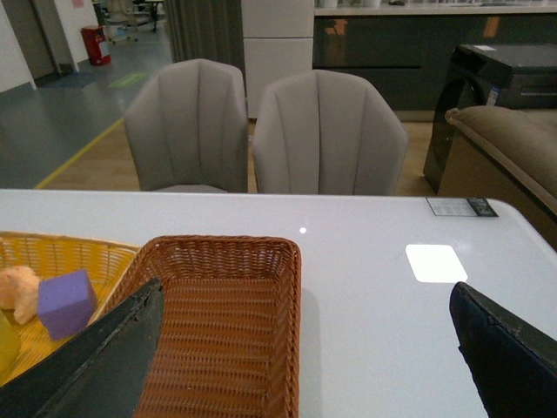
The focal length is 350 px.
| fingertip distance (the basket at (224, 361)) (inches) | 15 |
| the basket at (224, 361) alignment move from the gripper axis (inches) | left: 3, then down: 12 |
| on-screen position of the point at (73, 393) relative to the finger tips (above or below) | below |
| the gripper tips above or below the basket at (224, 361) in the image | above |
